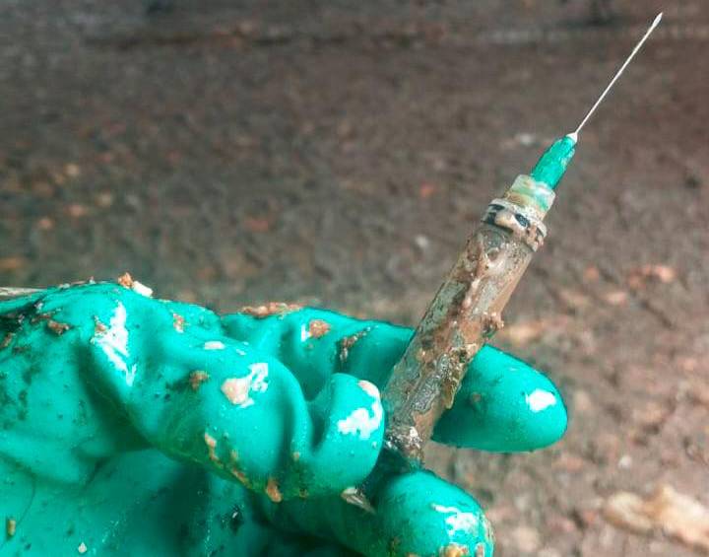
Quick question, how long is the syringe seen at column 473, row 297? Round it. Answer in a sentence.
The length of the syringe seen at column 473, row 297 is about 13 centimetres.

